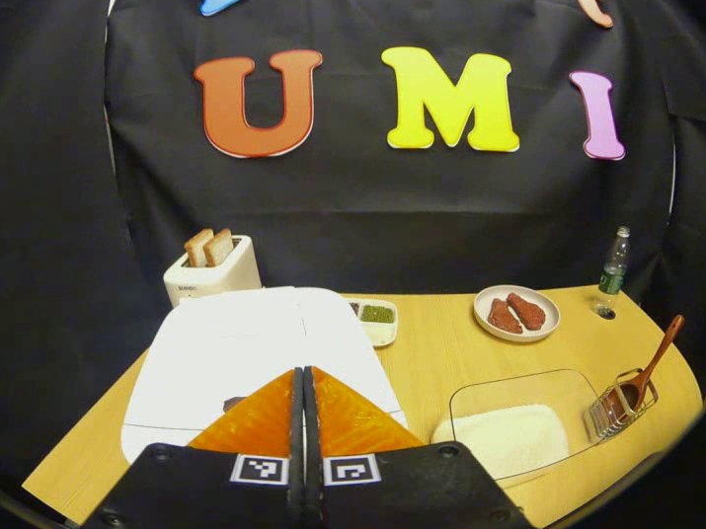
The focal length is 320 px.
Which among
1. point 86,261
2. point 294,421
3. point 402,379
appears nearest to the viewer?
point 294,421

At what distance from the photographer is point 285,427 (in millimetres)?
97

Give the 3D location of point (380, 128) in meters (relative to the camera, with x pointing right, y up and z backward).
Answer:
(0.075, 0.368, -0.695)

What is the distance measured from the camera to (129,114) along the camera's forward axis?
592 mm

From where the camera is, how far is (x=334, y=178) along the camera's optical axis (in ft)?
2.425

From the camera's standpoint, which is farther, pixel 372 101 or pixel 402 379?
pixel 372 101

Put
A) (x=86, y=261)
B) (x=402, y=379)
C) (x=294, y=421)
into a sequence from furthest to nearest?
(x=86, y=261) > (x=402, y=379) > (x=294, y=421)

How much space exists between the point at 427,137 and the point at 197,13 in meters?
0.738

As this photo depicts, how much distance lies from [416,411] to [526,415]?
173mm

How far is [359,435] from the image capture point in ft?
0.305

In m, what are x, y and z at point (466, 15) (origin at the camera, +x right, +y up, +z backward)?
(0.340, 0.727, -0.541)

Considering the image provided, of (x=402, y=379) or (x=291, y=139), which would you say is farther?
(x=291, y=139)

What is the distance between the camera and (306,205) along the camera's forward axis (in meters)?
0.764

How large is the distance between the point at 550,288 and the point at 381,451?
1.018 metres

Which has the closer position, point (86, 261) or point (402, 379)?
point (402, 379)

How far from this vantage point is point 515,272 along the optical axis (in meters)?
0.853

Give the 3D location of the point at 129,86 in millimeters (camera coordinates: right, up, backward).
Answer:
(-586, 533, -552)

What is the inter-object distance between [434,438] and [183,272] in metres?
0.506

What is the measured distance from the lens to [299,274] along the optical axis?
84.4 cm

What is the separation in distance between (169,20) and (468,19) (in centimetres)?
82.4

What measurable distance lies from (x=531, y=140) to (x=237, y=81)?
2.580 ft

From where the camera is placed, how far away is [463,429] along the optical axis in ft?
1.183

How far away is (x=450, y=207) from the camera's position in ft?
2.544
